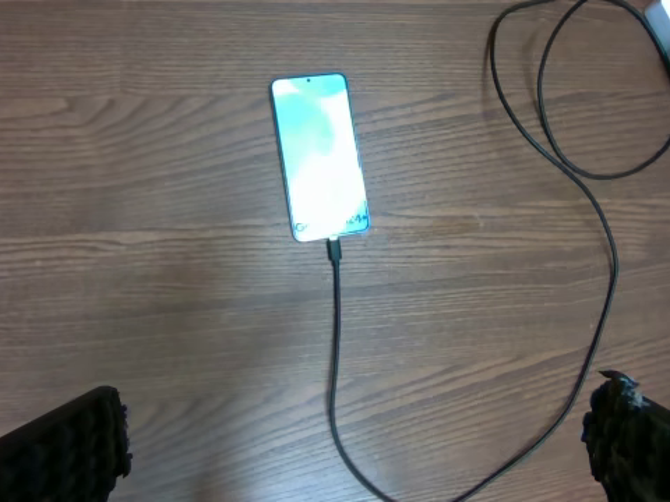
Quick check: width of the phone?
7 cm.
